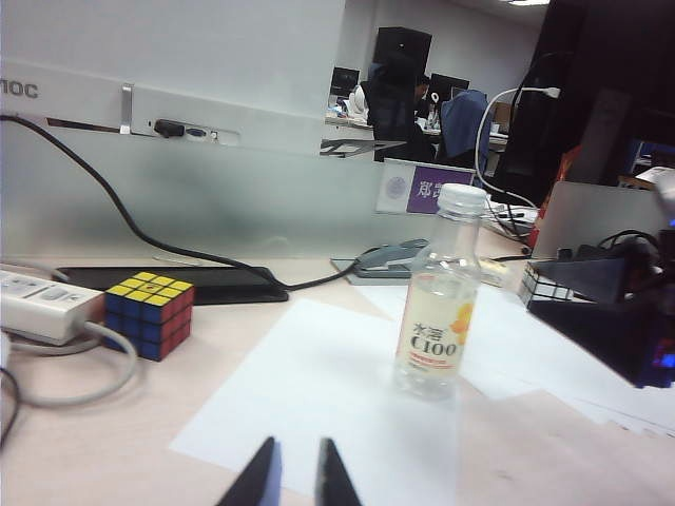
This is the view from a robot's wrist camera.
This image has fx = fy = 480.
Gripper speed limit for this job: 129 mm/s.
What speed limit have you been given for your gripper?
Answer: My gripper speed limit is 129 mm/s.
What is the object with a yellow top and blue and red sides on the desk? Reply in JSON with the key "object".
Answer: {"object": "puzzle cube"}
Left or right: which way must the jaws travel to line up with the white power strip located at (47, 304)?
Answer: Left.
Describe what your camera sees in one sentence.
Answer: A clear plastic drink bottle stands on white paper on an office desk, with a puzzle cube, cables and a white power strip to the left and more desks in the background.
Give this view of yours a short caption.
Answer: Drink bottle on a cluttered office desk
